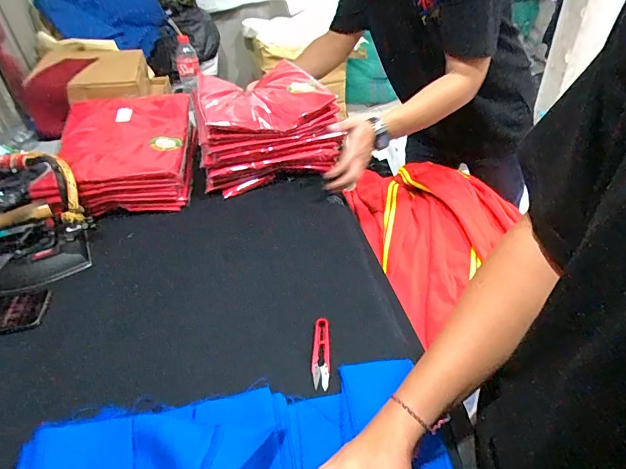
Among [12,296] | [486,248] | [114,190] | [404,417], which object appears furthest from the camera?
[486,248]

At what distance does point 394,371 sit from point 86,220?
0.610 metres

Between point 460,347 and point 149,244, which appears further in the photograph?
point 149,244

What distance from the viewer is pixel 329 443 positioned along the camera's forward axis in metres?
0.470

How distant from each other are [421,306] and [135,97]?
2.794 feet

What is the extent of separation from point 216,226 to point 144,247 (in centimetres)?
14.8

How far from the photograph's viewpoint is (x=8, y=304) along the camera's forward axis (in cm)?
67.8

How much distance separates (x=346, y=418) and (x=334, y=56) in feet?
3.265

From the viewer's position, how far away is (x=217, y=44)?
151.1 cm

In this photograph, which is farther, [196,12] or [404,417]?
[196,12]

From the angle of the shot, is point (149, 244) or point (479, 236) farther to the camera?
point (479, 236)

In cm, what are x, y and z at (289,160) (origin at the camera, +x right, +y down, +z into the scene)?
(-5.0, -15.8, 87.1)

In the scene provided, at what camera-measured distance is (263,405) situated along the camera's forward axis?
19.49 inches

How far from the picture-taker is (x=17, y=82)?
102.1 cm

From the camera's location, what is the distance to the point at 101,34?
166.5 cm

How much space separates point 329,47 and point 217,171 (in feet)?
1.832

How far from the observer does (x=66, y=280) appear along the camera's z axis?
2.415 feet

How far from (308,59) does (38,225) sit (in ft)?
2.626

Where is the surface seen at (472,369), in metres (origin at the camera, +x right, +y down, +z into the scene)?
(0.148, 0.125, 0.382)

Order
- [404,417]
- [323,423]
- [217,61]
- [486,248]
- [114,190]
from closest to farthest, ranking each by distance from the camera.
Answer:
[404,417], [323,423], [114,190], [486,248], [217,61]

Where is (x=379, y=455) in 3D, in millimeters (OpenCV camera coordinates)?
(59, 198, 369)

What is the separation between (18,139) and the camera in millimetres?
1033

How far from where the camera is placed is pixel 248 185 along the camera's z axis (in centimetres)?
87.4
